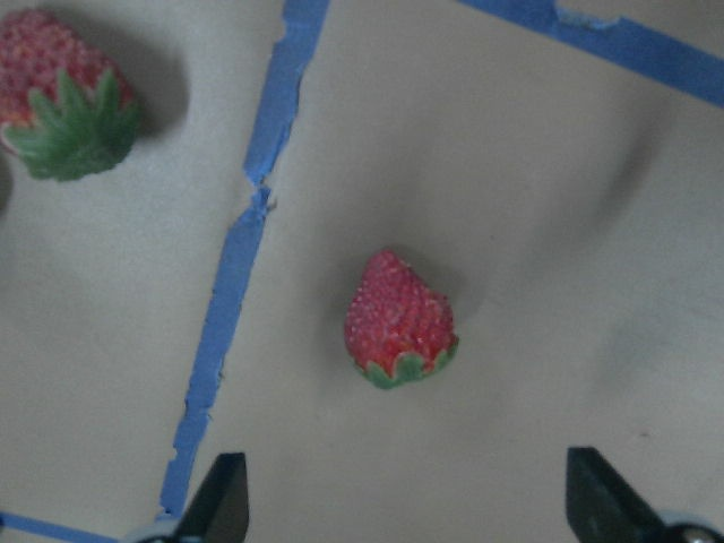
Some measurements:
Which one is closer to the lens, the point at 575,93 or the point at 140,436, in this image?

The point at 575,93.

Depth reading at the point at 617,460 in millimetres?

About 188 mm.

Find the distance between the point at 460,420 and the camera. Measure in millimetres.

About 180 mm.

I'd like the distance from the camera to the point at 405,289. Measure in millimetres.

About 137 mm.

